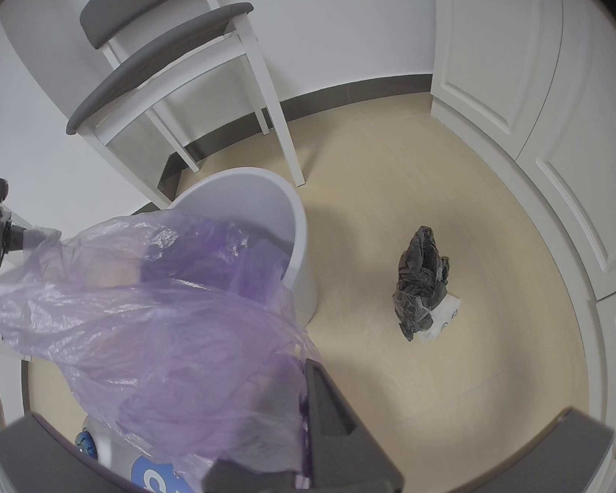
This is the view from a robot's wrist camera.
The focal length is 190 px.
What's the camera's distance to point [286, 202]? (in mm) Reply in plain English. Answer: Around 208mm.
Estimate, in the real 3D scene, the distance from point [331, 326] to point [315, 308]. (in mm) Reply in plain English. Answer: About 46mm apart.
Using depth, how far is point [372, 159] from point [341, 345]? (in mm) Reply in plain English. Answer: Just about 503mm.
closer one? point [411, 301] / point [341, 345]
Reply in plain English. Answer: Point [411, 301], I think.
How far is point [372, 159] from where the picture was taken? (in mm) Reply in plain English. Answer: About 540mm from the camera.
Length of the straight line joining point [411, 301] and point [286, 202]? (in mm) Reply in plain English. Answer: Best guess: 208mm.
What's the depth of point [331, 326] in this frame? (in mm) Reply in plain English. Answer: It's about 349mm away.
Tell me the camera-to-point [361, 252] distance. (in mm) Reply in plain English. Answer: 410mm from the camera.
